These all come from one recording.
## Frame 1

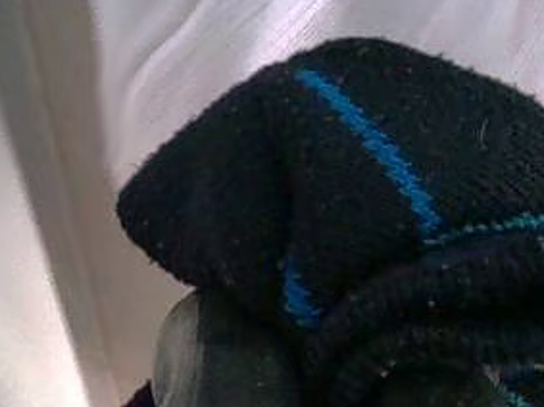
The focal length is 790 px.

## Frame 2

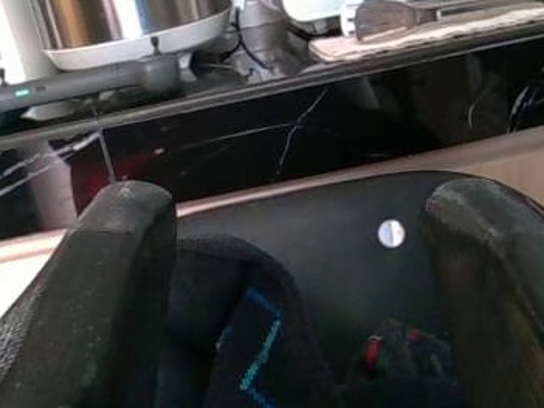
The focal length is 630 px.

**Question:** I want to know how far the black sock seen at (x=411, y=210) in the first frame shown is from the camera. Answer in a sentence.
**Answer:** The distance between the camera and the black sock seen at (x=411, y=210) in the first frame shown comes out to 6.6 centimeters.

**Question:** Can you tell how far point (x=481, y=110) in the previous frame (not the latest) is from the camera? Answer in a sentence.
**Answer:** The distance between the lens and point (x=481, y=110) in the previous frame (not the latest) is 7.1 centimeters.

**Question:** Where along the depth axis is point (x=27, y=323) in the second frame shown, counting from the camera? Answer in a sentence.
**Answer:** Point (x=27, y=323) in the second frame shown lies at roughly 6.5 centimeters from the camera.

